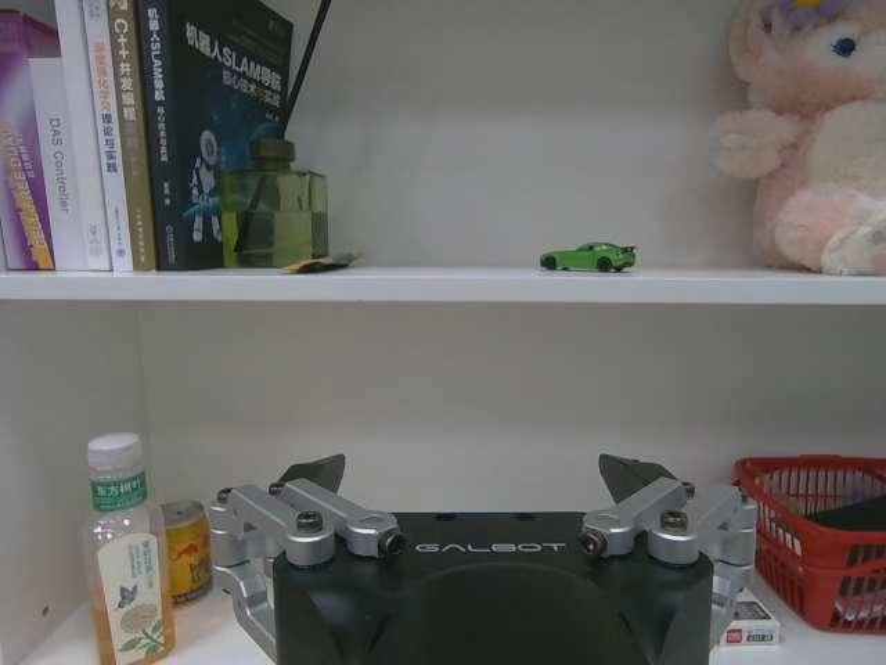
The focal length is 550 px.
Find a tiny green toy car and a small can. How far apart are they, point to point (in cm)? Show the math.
Tiny green toy car: pixel (591, 255), depth ≈ 45.9 cm
Small can: pixel (184, 550), depth ≈ 55.3 cm
Offset across the image ≈ 48.5 cm
Depth offset = 55.3 - 45.9 = 9.4 cm
Straight-line distance = √(offset across the image² + depth offset²) = √(48.5² + 9.4²) = 49.4 cm
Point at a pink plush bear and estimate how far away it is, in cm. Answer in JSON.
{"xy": [810, 132], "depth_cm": 50.5}
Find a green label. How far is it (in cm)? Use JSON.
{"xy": [119, 492], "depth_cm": 45.4}
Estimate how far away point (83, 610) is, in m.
0.551
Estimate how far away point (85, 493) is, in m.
0.563
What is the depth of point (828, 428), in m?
0.656
